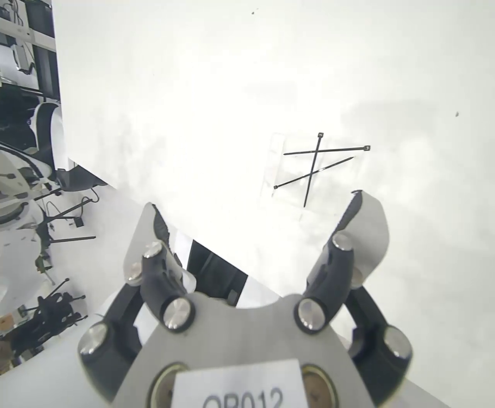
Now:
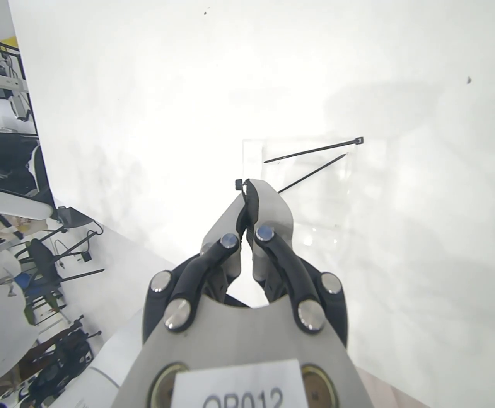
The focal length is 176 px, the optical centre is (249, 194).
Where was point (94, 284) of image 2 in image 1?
[83, 250]
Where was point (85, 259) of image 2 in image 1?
[77, 225]
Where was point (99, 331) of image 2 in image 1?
[84, 295]
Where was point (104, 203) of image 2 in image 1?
[122, 170]
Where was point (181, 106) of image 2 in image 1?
[215, 92]
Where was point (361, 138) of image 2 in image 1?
[368, 146]
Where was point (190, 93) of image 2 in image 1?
[226, 82]
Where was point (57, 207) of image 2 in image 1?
[56, 168]
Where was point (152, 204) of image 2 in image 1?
[171, 177]
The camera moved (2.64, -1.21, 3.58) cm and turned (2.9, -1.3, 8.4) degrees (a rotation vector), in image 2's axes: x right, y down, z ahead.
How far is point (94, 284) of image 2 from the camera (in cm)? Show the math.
Match in image 1: (83, 250)
Lens distortion: too large to triangulate
Depth ≈ 258.8 cm
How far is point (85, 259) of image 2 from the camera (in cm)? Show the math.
Match in image 1: (77, 225)
Lens distortion: too large to triangulate
Depth ≈ 234.2 cm
